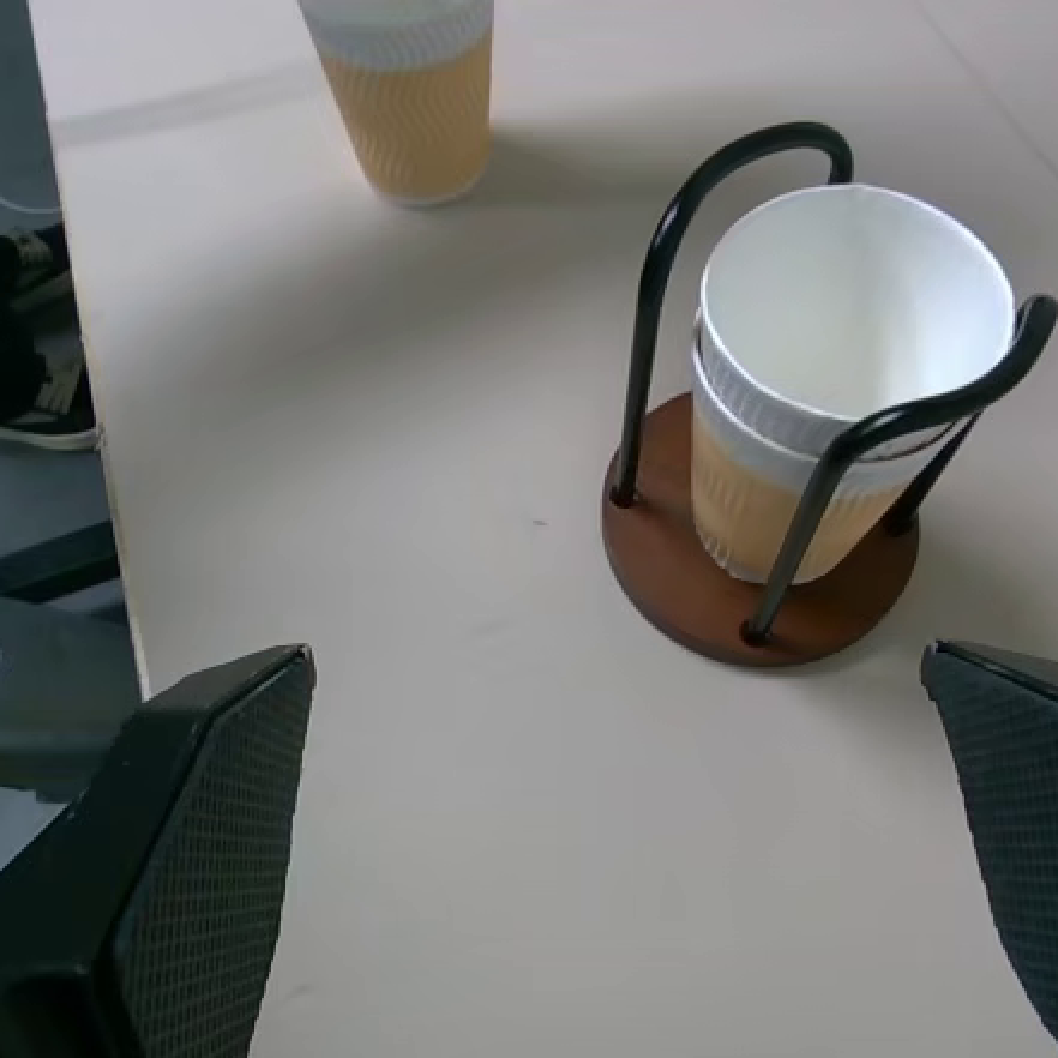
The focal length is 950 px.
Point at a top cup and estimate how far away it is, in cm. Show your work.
Pixel: (855, 301)
Edge pixels: (707, 371), (978, 238)
Size in the image = √((978 - 707)² + (371 - 238)²) = 302 px
True size ≈ 6.8 cm
Depth = focal length × true size / size in the image = 950 × 6.8 / 302 = 21.4 cm
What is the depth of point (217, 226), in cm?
38.9
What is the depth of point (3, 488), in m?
1.130
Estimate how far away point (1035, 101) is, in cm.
40.0
